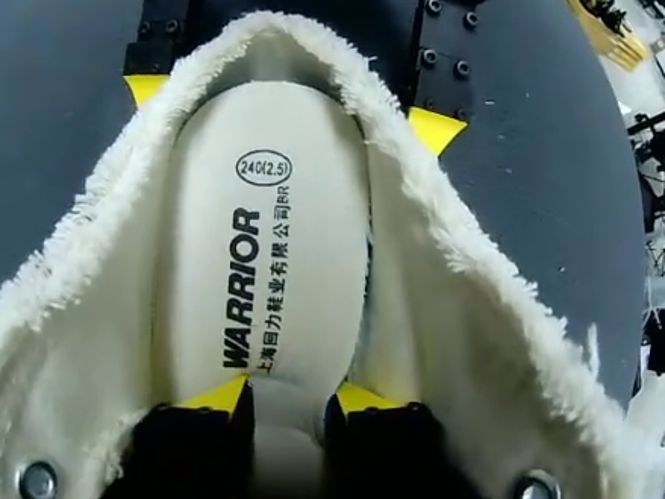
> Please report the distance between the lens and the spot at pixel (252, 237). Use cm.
9.5 cm
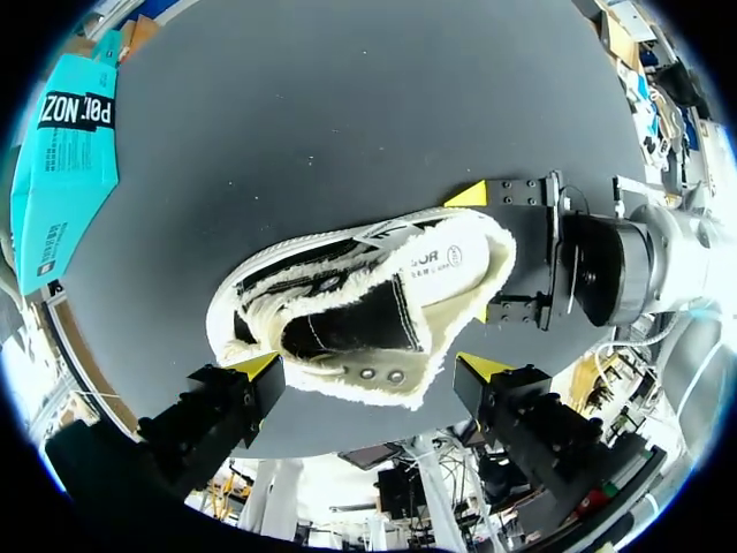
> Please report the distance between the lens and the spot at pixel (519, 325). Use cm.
23.8 cm
